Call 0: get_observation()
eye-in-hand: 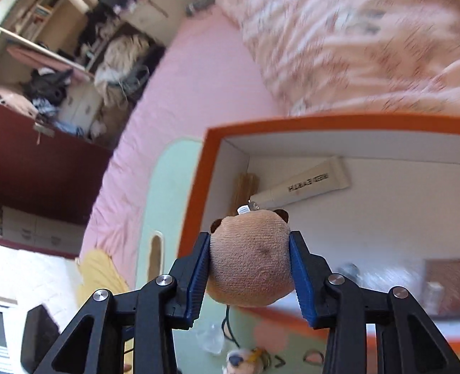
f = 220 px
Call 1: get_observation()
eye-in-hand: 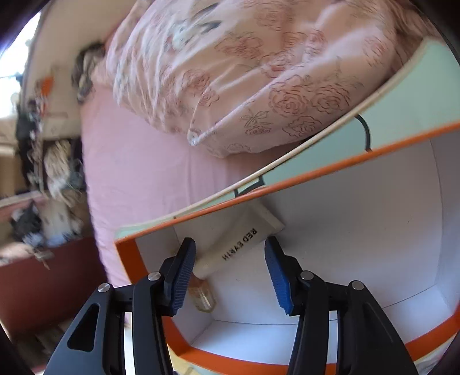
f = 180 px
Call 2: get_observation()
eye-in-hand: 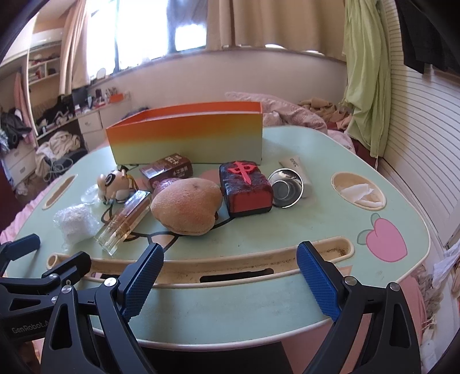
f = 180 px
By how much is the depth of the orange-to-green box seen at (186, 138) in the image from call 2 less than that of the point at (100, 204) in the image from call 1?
513 millimetres

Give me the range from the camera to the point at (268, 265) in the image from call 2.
around 120 millimetres

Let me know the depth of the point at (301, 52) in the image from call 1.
around 100 millimetres

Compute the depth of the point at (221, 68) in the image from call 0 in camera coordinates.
around 678 millimetres

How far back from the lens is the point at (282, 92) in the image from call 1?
around 118 millimetres

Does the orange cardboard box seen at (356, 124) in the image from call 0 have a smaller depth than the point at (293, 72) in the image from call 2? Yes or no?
yes

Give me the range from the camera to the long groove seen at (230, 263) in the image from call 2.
around 118 millimetres

